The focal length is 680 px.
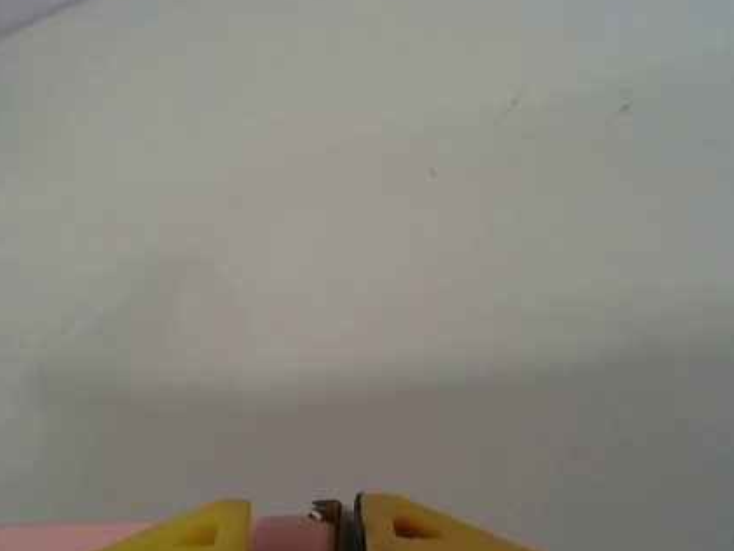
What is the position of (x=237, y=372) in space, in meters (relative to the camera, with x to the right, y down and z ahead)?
(-0.047, 0.035, 0.247)

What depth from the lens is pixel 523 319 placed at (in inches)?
8.16

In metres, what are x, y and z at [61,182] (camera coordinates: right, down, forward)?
(-0.182, -0.056, 0.390)

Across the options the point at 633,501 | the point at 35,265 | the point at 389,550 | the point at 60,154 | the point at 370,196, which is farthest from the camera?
the point at 60,154

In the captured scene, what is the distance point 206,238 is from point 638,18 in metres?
0.189

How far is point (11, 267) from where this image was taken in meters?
0.365

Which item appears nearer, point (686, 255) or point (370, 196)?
point (686, 255)

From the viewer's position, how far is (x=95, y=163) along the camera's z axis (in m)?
0.383

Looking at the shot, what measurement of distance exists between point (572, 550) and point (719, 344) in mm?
63

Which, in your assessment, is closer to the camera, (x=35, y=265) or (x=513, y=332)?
(x=513, y=332)

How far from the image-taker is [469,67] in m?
0.278

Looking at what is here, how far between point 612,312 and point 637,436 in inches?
1.42

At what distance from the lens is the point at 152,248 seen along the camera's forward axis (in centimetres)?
31.2

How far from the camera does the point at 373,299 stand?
237mm

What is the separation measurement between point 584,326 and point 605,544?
5.9cm

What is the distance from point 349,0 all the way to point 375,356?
8.21 inches

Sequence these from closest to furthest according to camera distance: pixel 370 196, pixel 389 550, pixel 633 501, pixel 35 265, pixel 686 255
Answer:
pixel 389 550 → pixel 633 501 → pixel 686 255 → pixel 370 196 → pixel 35 265

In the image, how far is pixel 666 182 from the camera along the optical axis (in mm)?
211

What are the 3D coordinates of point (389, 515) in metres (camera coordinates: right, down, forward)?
(0.003, 0.030, 0.085)

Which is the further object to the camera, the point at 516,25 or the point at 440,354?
the point at 516,25

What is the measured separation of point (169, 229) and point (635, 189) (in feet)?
0.657

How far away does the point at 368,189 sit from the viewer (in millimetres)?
267

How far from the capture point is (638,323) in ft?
0.627
